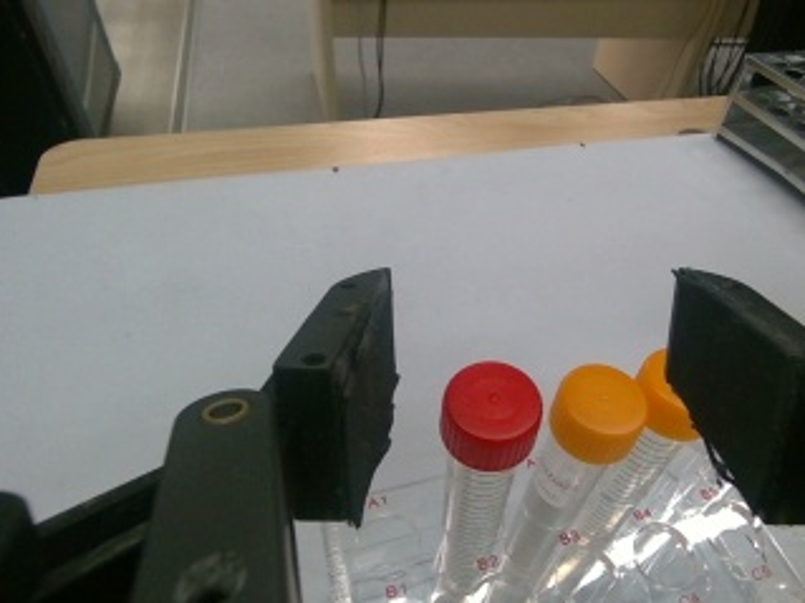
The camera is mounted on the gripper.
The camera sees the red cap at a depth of 11.0 centimeters.
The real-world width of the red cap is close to 2.0 centimeters.
